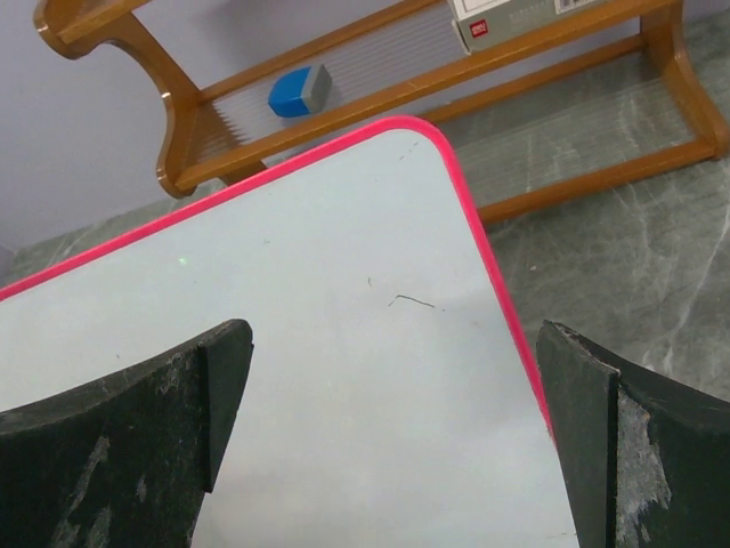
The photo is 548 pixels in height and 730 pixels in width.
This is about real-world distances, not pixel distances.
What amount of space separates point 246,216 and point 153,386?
15.5 cm

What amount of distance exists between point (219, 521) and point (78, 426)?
0.912 feet

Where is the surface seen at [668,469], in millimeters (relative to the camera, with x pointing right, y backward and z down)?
(45, -69, 29)

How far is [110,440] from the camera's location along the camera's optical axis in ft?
0.279

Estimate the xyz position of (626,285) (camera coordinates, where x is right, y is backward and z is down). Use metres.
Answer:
(0.222, -0.400, 0.010)

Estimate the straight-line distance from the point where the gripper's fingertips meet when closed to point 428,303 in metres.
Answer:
0.098

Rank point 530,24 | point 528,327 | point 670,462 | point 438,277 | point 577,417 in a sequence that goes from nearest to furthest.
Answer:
point 670,462 < point 577,417 < point 438,277 < point 530,24 < point 528,327

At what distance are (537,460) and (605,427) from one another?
0.193 m

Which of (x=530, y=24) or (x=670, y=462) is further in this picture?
(x=530, y=24)

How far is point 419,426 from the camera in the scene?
0.892 feet

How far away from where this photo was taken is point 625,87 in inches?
19.84

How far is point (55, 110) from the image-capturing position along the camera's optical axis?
67.0 cm

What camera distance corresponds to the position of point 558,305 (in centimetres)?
41.9

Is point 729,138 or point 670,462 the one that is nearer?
point 670,462

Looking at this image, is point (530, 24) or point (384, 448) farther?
point (530, 24)

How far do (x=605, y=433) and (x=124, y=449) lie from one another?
0.088 m

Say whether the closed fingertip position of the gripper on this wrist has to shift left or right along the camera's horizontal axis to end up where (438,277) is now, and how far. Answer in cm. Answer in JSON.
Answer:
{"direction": "right", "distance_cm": 2.7}

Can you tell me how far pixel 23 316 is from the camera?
29.2 cm

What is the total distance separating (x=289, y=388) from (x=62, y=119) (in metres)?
0.597

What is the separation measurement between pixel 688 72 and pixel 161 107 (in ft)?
1.978

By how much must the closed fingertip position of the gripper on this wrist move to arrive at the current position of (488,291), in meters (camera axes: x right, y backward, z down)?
(0.051, -0.087, -0.009)

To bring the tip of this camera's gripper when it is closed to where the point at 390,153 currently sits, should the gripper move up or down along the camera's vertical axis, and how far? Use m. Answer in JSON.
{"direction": "up", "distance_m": 0.073}

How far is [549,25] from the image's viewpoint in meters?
0.369

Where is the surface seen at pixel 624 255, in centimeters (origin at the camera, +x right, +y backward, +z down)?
(22.8, -41.4, -1.7)

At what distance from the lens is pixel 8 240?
90.6 cm

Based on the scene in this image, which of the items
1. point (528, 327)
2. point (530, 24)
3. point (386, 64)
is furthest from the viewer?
point (386, 64)

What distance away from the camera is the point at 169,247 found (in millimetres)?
261
